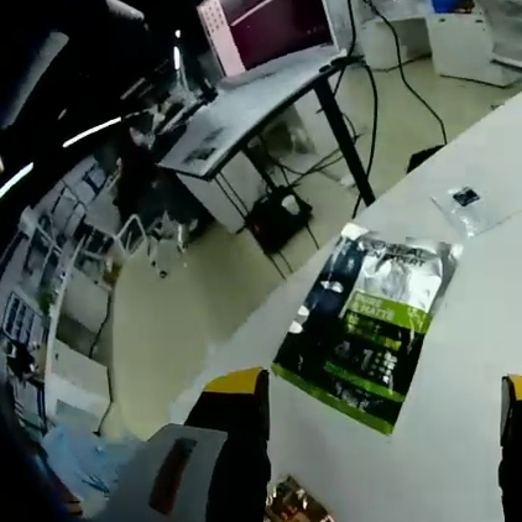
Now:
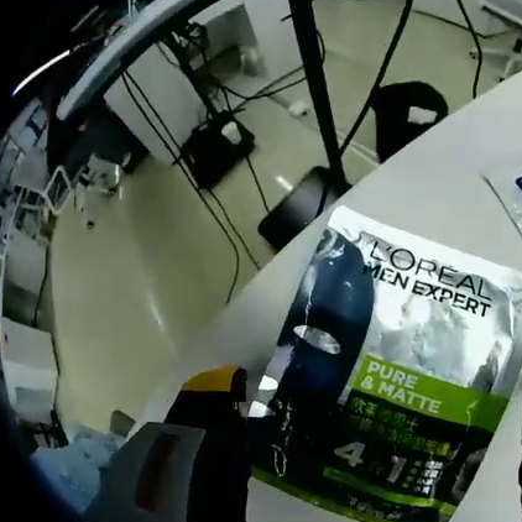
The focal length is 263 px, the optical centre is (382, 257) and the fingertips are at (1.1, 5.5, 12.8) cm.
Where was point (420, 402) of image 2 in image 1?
[382, 314]
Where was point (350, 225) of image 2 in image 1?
[353, 232]
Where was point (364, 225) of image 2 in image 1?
[360, 232]
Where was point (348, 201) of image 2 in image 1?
[353, 221]
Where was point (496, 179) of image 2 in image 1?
[439, 197]
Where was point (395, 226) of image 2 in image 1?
[376, 231]
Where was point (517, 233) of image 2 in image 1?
[449, 223]
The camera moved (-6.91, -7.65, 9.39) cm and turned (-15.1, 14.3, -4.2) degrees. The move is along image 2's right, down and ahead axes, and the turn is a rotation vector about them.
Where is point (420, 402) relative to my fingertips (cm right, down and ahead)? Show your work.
Same point in image 1: (382, 314)
Lens distortion: too large to triangulate
Estimated depth ≈ 10.5 cm
Right of the camera ≈ 1.7 cm
Down from the camera ≈ 6.6 cm
From the fingertips = (right, down, depth) - fingertips = (1.7, 6.6, 10.5) - (1.1, 5.5, 12.8) = (0.6, 1.1, -2.3) cm
If I closed now, would that point be between the fingertips? maybe
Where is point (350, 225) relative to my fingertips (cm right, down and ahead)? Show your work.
Same point in image 1: (353, 232)
Lens distortion: small
Corrected for the turn = (353, 232) rotated by (15.1, -14.3, 4.2) degrees = (283, 149)
Parallax in y = 149 - 225 = -76 px
Pixels from centre = 149 - 257 = -108 px
Depth = (focal length × move down - pixels from centre × move ahead) / parallax = (263 × (-7.65) - (-108) × 9.39) / (-76) = (-2011.95 - (-1014.12)) / (-76) = -997.83 / (-76) = 13.1 cm
Right of the camera = (x - centre x) × depth / focal length = (350 - 382) × 13.1 / 263 = -1.6 cm
Down from the camera = (y - centre y) × depth / focal length = (225 - 257) × 13.1 / 263 = -1.6 cm
From the fingertips = (right, down, depth) - fingertips = (-1.6, -1.6, 13.1) - (1.1, 5.5, 12.8) = (-2.7, -7.1, 0.3) cm
If I closed now, would that point be between the fingertips? no
